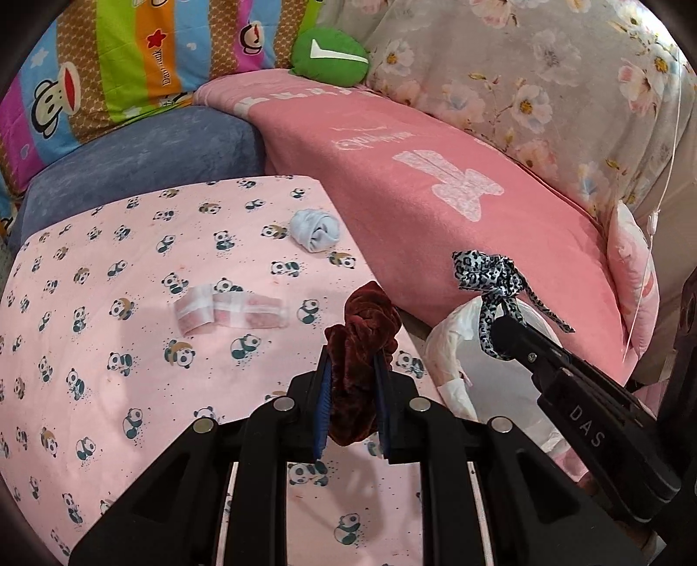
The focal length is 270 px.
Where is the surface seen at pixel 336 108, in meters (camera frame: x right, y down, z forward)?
(-0.053, -0.500, 0.638)

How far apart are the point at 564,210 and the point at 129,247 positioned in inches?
41.99

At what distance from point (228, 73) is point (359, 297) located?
1083 mm

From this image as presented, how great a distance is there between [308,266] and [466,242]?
0.255m

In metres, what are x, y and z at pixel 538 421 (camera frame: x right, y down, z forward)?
(0.299, 0.221, 0.319)

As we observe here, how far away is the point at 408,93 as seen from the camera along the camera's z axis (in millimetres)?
903

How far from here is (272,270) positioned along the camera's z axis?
12.13 inches

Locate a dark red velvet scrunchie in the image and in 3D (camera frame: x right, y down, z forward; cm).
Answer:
[363, 330], at (0.4, 1.9, 11.4)

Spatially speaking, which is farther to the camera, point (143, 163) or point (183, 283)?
point (143, 163)

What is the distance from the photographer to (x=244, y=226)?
34.0cm

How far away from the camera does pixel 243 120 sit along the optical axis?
602 mm

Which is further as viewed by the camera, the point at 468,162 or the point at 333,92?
the point at 333,92

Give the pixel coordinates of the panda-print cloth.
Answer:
[109, 348]

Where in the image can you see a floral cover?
[544,87]

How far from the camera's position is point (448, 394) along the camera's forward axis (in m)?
0.250

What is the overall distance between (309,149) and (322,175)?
0.219ft

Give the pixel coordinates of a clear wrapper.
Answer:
(230,311)

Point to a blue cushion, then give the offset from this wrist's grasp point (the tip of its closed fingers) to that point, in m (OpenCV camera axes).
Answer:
[144,152], offset (-0.508, -0.356, 0.307)

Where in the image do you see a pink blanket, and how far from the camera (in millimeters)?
[458,204], 437 millimeters

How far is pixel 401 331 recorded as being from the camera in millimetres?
302

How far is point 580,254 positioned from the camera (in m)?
0.488

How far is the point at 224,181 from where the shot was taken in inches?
15.68

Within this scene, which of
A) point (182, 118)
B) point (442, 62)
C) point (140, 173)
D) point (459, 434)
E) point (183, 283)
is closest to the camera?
point (459, 434)
